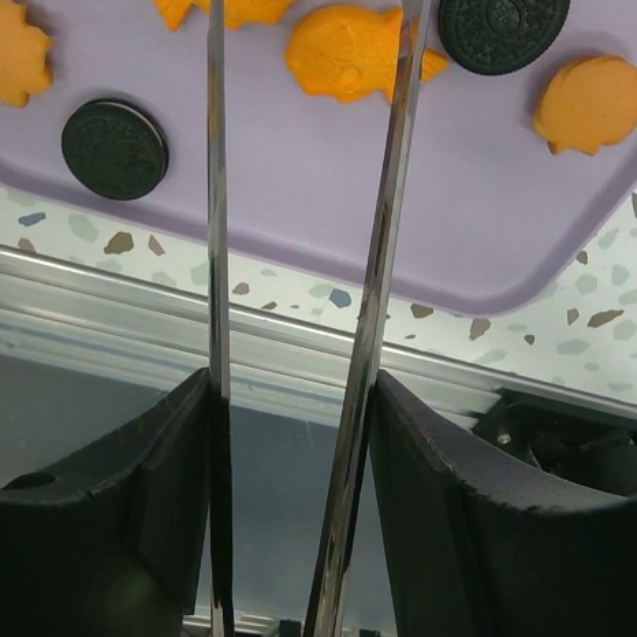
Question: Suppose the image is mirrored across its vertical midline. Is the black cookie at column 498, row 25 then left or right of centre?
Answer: left

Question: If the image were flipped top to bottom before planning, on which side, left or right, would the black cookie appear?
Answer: right

